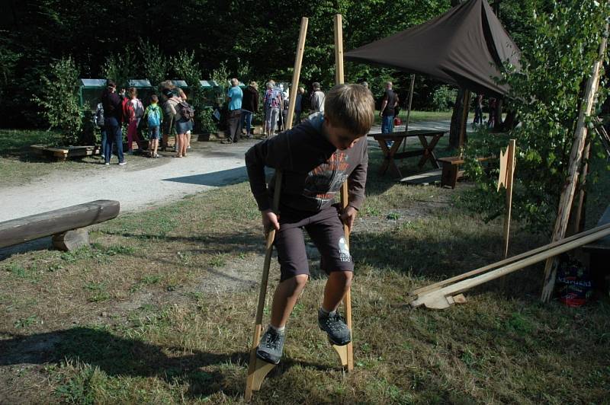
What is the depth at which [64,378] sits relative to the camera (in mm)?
3096

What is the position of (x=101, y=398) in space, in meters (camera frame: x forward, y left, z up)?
(2.88, 1.17, -1.13)

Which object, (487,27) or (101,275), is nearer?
(101,275)

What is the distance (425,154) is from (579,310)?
739cm

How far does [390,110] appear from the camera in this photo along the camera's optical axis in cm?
1493

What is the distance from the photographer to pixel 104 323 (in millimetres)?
3840

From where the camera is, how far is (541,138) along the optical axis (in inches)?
188

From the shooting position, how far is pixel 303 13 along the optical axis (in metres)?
23.4

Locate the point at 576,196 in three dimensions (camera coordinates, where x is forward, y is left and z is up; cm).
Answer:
(467, -253, 6)

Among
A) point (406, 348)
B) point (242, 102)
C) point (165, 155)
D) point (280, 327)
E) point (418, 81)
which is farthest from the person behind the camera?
point (418, 81)

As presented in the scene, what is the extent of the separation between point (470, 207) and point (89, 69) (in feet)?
74.1

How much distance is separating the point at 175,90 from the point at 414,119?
16.0m

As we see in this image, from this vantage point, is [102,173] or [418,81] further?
[418,81]

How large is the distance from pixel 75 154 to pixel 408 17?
17800 mm

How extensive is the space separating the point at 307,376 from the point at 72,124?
11345mm

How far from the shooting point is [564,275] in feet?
14.2

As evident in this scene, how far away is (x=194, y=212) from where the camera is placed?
285 inches

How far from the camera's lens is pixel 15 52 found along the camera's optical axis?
20.2 m

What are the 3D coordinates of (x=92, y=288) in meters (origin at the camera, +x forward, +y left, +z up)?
(4.45, 1.88, -0.77)

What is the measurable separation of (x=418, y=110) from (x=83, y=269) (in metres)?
33.3

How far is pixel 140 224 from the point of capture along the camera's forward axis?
664 cm

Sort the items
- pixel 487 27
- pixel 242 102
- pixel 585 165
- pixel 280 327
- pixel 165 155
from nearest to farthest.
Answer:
pixel 280 327
pixel 585 165
pixel 487 27
pixel 165 155
pixel 242 102
